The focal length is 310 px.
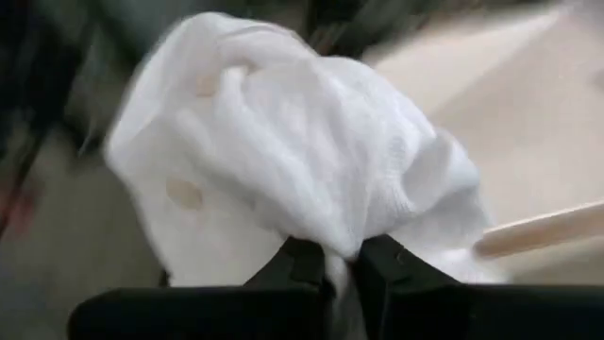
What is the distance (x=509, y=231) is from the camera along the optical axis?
32.1cm

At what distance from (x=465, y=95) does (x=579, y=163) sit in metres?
0.188

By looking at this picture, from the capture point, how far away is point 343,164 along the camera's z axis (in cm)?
9.1

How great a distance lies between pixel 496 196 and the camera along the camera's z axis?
37.1 cm

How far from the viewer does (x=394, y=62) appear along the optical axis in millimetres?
561

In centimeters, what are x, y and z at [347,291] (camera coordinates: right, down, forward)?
(1.2, 3.2, 8.3)

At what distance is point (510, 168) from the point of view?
1.280 feet

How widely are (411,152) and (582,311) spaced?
2.67 inches

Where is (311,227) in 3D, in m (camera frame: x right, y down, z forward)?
(0.002, 0.015, 0.082)

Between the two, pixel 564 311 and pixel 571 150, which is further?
pixel 571 150

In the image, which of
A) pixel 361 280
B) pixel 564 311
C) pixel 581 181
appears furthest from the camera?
pixel 581 181

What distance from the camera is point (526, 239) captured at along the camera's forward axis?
0.319m

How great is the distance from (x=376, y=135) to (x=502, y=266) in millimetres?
311

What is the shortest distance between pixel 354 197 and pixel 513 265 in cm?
32.3

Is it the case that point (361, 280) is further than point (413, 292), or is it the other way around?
point (361, 280)

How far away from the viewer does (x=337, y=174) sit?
9.0cm

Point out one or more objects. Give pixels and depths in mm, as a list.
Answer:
- white garment (329, 240): 79 mm

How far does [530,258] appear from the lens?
320mm
